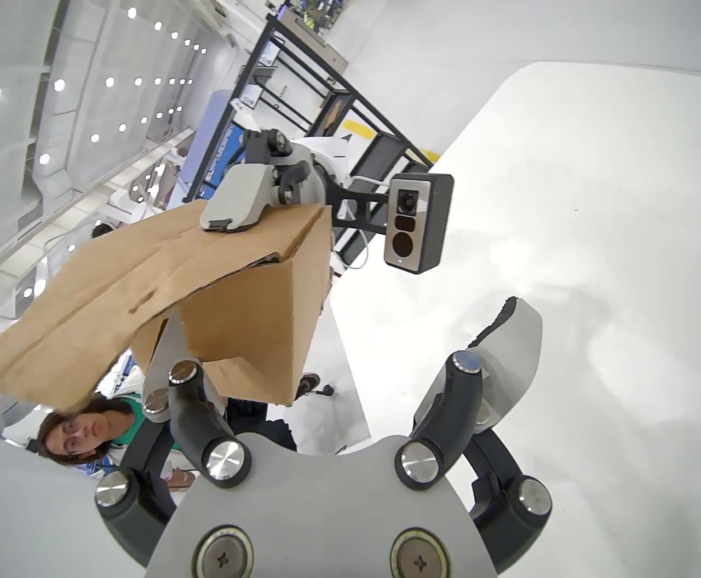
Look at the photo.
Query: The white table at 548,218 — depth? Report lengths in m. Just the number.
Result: 0.31
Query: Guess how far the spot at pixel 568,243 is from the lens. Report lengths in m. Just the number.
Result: 0.28
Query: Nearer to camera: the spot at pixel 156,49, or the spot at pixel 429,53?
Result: spot at pixel 429,53
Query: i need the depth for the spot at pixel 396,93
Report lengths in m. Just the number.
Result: 2.32
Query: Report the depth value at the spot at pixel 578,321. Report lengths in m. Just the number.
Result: 0.25
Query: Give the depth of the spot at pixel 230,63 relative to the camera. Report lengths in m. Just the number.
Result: 5.08
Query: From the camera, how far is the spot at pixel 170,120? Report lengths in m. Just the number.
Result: 5.28
